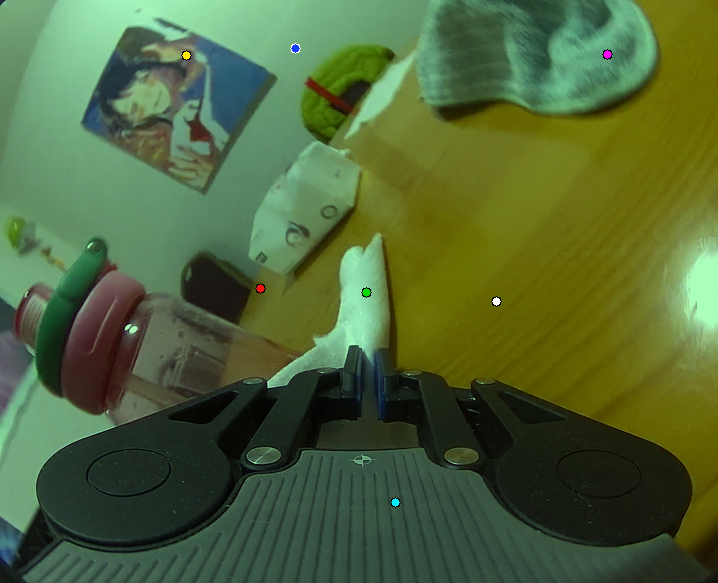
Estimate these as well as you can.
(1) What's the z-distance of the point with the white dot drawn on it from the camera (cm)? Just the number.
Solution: 13.4
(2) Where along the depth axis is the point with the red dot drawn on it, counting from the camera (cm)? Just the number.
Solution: 63.0
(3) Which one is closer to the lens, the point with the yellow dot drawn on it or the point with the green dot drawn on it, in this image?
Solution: point with the green dot drawn on it
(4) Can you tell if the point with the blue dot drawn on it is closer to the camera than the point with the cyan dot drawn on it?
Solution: No.
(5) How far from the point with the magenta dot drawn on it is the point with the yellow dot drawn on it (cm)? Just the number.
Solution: 173.9
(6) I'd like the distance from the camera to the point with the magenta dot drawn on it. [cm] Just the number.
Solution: 9.7
